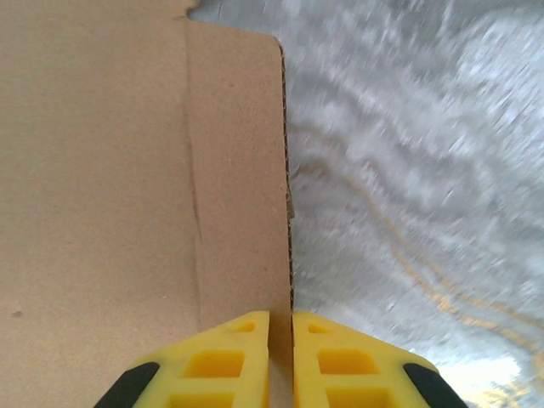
Query: Estimate the real-world distance between the box @ x=127, y=170 and point x=376, y=227.
A. 0.093 metres B. 0.049 metres C. 0.177 metres D. 0.338 metres
Result: A.
Query: Give the depth of the box @ x=127, y=170 relative to the camera.
A. 0.124 metres B. 0.229 metres
Result: A.
Query: How far from the camera would you say point x=155, y=29 is?
A. 0.119 metres B. 0.079 metres
Result: A.
Query: If you measured straight from point x=155, y=29 to point x=60, y=246 with a ruler, what would you get?
A. 0.090 metres B. 0.049 metres
Result: A.
